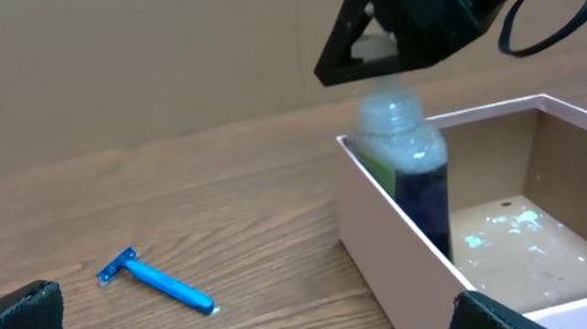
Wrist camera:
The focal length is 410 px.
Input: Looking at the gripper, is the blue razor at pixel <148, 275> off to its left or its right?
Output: Left for the blue razor at pixel <148, 275>.
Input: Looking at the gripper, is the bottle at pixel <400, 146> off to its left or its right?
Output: Right for the bottle at pixel <400, 146>.
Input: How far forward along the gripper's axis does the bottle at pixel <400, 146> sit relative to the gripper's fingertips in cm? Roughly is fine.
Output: 18 centimetres ahead.
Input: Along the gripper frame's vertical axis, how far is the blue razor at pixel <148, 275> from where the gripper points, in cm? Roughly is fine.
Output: Move 16 centimetres down.
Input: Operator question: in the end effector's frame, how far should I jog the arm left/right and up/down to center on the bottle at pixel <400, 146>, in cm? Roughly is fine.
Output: It's 10 centimetres right and 4 centimetres down in the gripper's frame.
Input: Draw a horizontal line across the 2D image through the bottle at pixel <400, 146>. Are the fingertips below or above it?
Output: The fingertips appear below the bottle at pixel <400, 146> in the 2D image.
